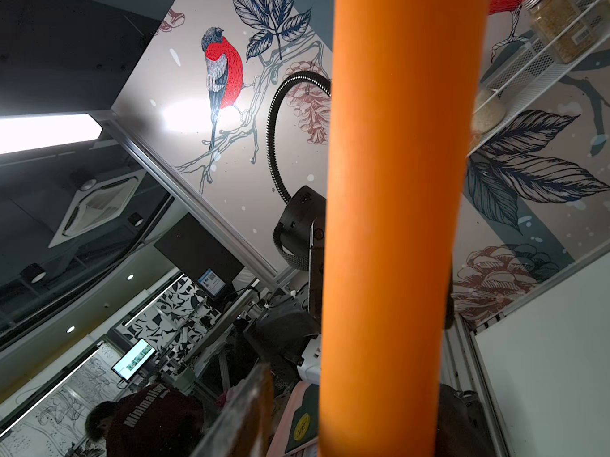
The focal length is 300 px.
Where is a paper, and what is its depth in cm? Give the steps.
Pixel: (394, 218)
Edges: (327, 204), (458, 210)
Apparent span = √((458 − 327)² + (210 − 204)²) = 131 px
Real span ≈ 2.6 cm
Distance from the camera = focal length × real span ÷ apparent span = 300 × 2.6 ÷ 131 = 6.0 cm
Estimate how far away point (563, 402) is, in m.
0.449
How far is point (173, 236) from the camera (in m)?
0.885
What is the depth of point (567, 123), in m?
0.595
